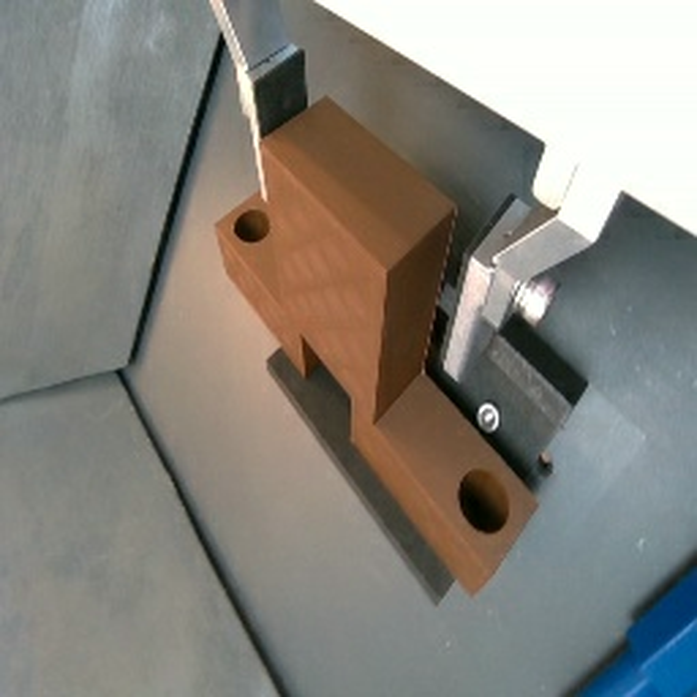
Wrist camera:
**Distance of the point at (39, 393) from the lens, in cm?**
It's roughly 37.0 centimeters from the lens.

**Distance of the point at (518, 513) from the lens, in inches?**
6.2 inches, roughly.

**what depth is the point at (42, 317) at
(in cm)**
About 33.9 centimeters.

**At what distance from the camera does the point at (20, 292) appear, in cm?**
About 33.1 centimeters from the camera.

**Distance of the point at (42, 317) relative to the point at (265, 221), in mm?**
Roughly 228 millimeters in a straight line.

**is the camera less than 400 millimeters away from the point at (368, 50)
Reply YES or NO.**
YES.

